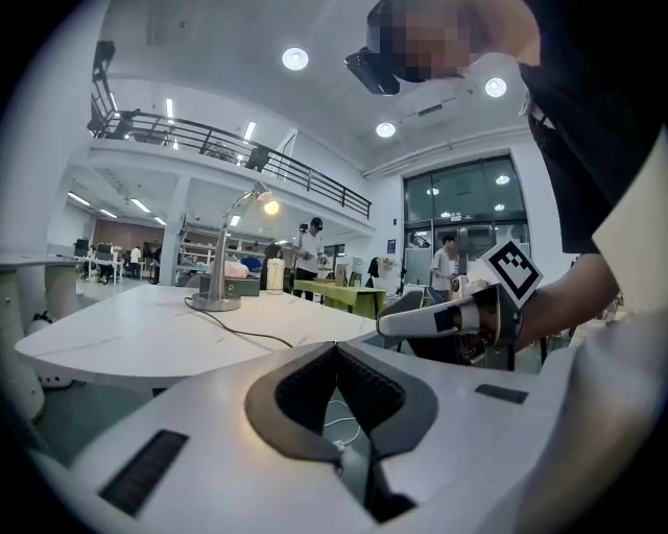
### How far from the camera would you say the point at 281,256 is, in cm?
176.1 cm

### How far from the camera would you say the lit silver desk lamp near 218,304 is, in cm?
35.9 cm

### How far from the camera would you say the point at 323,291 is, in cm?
175.8 cm

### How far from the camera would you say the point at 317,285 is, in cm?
183.8 cm

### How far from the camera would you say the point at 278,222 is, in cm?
449.6 cm

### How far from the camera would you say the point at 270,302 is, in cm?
55.5 cm

